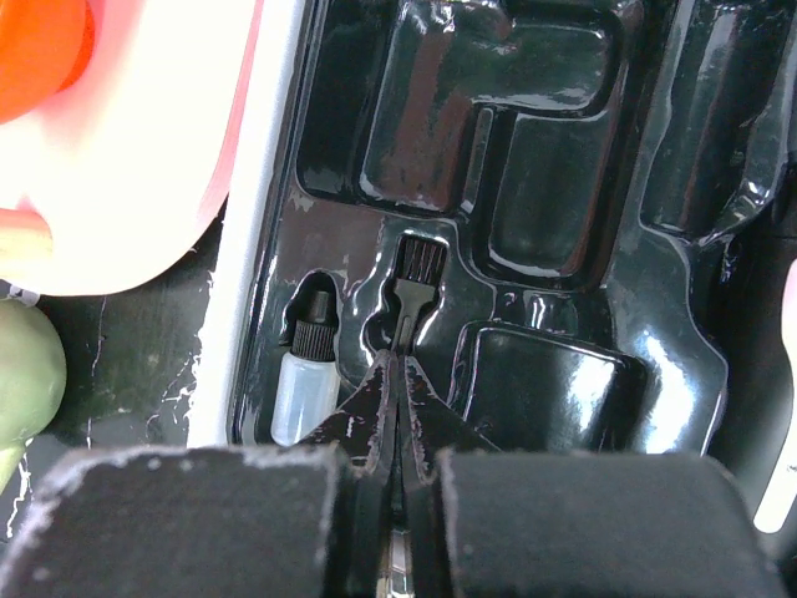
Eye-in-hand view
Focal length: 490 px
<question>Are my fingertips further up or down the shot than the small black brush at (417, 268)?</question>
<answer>Down</answer>
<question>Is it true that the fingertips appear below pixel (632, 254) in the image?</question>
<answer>Yes</answer>
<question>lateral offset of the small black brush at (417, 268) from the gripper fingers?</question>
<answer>0.006 metres to the right</answer>
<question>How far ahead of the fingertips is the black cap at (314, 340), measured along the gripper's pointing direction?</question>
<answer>About 0.012 metres</answer>
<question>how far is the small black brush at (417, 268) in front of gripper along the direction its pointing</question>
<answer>About 0.022 metres</answer>
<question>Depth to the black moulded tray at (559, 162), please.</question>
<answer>About 0.169 metres</answer>
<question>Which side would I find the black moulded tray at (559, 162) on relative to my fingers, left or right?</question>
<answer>Right</answer>
